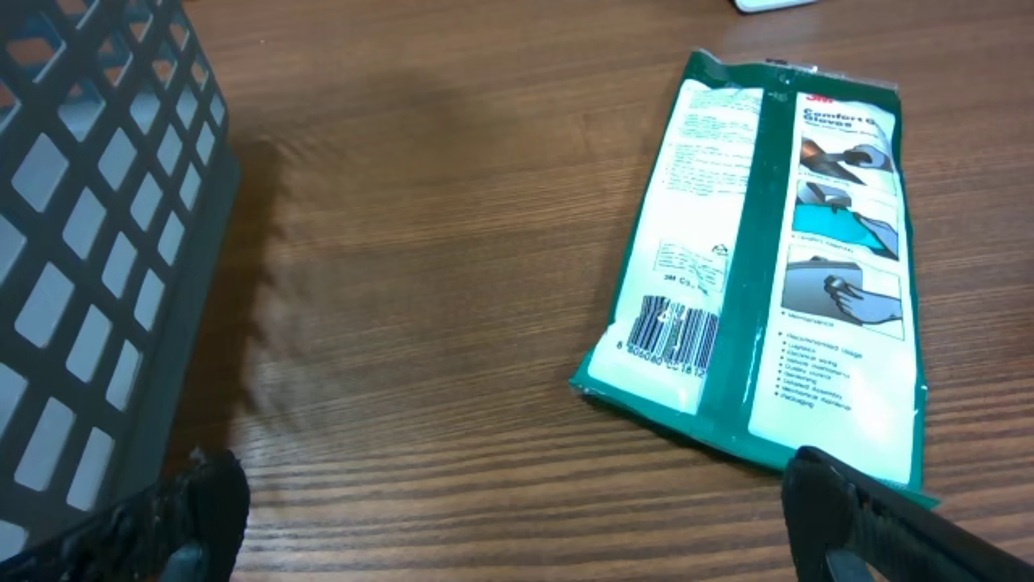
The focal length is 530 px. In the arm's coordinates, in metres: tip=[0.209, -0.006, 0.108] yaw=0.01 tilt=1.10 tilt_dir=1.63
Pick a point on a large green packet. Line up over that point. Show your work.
Large green packet: at (755, 350)
Going straight down, the gripper lands: below the picture
Gap right in the picture ≈ 0.094 m
Gap up in the picture ≈ 0.088 m
Picture right, in the arm's axes = (cos(yaw), sin(yaw)) = (cos(0.01), sin(0.01)) = (1.000, 0.010)
Picture up, in the arm's axes = (-sin(yaw), cos(yaw)) = (-0.010, 1.000)
Move = gap right * picture right + gap up * picture up = 0.094 * (1.000, 0.010) + 0.088 * (-0.010, 1.000) = (0.093, 0.089) m
Goal = tip + move = (0.209, -0.006) + (0.093, 0.089) = (0.302, 0.083) m
Length of the move = sqrt(0.093^2 + 0.089^2) = 0.129 m
Lined up before the move (within 0.02 m)? 0.129 >= 0.02, so no
